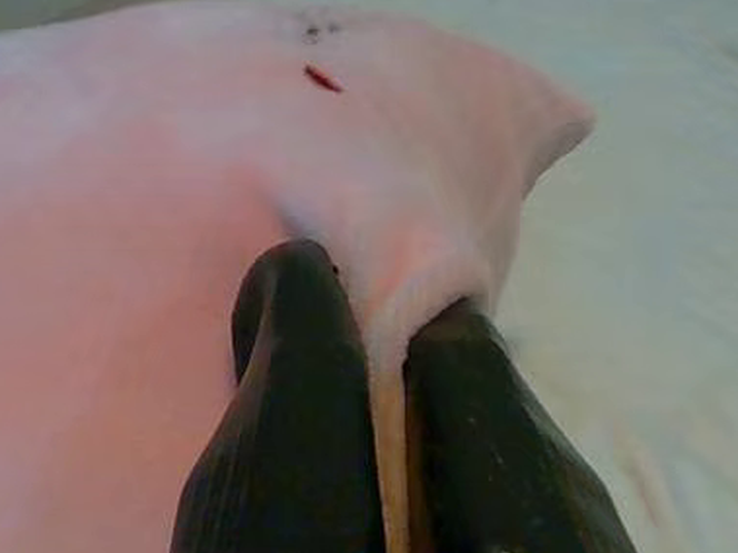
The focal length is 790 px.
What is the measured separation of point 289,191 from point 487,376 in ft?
0.168

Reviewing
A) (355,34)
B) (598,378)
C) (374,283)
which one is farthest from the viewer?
(598,378)

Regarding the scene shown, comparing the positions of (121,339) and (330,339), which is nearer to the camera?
(330,339)

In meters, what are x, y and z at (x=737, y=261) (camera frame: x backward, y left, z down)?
(-0.479, -0.213, -0.009)

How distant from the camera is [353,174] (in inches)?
4.43

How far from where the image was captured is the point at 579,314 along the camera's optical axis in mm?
419

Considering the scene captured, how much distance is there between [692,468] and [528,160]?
195mm

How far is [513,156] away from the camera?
193 millimetres

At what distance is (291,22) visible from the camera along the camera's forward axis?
206 mm

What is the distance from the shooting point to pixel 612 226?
49.8 centimetres

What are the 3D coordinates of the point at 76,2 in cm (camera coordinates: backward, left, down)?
(-58.0, 22.4, -21.0)

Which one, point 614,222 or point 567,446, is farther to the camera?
point 614,222

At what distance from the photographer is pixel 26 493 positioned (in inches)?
3.61

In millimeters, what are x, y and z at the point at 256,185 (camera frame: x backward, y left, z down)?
(-120, 18, -14)

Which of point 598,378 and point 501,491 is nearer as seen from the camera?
point 501,491

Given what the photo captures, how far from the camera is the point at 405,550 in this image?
68 mm

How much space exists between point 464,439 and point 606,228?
45.2 cm

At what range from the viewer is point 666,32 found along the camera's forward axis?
81.2 cm

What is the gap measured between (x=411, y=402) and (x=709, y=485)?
0.299 m

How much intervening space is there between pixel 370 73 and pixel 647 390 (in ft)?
0.830

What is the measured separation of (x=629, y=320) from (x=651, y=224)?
109 mm

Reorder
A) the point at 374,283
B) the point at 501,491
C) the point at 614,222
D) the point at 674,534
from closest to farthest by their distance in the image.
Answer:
1. the point at 501,491
2. the point at 374,283
3. the point at 674,534
4. the point at 614,222

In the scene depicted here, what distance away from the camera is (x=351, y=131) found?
13.2 centimetres
